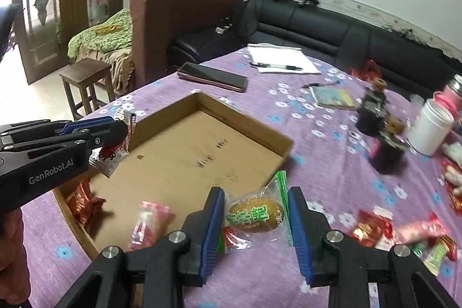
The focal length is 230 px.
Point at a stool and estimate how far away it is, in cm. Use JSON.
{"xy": [86, 85], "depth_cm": 102.4}
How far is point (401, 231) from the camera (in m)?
0.25
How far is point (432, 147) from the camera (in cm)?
40.1
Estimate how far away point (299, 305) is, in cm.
18.8
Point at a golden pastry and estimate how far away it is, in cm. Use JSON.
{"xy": [257, 214], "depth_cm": 11.1}
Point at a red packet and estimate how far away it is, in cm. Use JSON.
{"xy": [84, 205], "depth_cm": 20.3}
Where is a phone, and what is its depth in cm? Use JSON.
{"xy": [213, 77], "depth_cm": 50.0}
